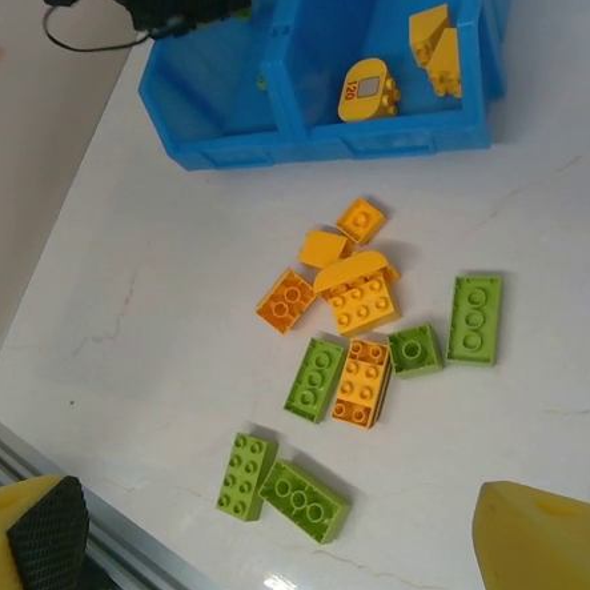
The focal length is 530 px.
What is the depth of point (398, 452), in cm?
37.9
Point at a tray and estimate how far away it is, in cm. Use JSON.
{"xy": [326, 140], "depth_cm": 42.9}
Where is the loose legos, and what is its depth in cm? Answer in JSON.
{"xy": [360, 316], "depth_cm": 40.4}
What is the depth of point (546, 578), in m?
0.070
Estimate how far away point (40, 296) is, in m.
0.674
